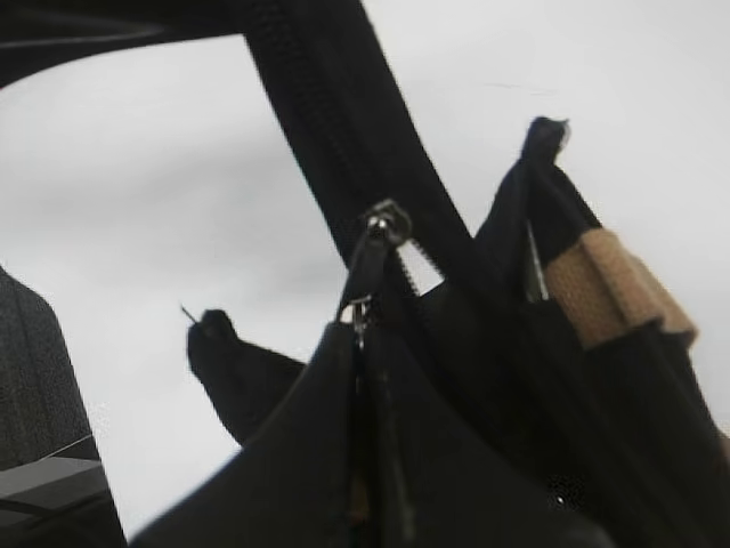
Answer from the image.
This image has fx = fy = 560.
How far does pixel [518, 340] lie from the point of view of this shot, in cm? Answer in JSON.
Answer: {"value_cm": 14.4}
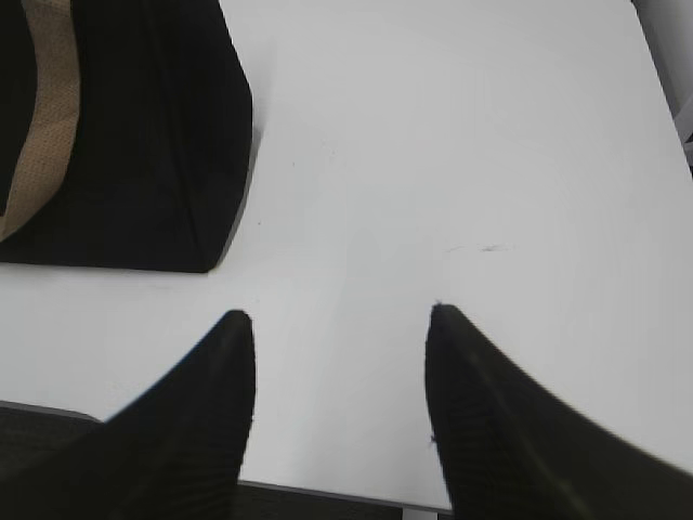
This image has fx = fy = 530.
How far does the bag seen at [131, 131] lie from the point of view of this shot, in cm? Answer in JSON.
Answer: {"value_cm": 29.6}
